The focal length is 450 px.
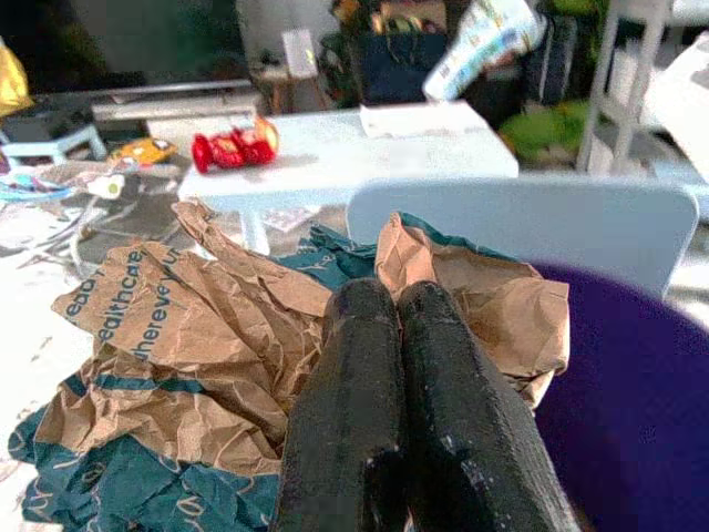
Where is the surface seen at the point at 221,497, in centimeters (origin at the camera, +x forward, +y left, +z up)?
(9.3, 2.8, -4.8)

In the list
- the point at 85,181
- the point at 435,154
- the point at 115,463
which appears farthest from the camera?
the point at 85,181

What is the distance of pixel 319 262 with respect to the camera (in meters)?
0.139

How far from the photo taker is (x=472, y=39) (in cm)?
142.7

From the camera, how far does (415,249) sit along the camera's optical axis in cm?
12.0

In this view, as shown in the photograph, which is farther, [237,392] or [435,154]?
[435,154]

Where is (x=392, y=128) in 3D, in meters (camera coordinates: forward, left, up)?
(1.155, -0.093, 0.348)

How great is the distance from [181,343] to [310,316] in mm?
32

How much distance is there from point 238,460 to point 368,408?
5.1 cm

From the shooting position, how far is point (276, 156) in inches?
41.50

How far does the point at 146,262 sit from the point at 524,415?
10.0cm

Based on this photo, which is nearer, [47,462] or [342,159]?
[47,462]

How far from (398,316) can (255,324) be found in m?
0.044

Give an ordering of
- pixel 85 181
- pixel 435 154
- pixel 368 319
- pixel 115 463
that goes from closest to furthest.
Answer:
1. pixel 368 319
2. pixel 115 463
3. pixel 435 154
4. pixel 85 181

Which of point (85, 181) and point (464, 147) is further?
point (85, 181)

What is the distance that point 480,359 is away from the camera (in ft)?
0.225

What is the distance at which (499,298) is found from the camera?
4.47 inches

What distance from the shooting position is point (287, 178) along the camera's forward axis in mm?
958

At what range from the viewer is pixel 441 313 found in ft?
0.257

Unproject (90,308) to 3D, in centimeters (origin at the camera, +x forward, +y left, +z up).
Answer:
(10.9, 6.4, -1.1)

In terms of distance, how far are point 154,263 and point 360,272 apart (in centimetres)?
5.8

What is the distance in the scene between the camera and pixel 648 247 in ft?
1.621

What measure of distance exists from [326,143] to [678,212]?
79.0 centimetres
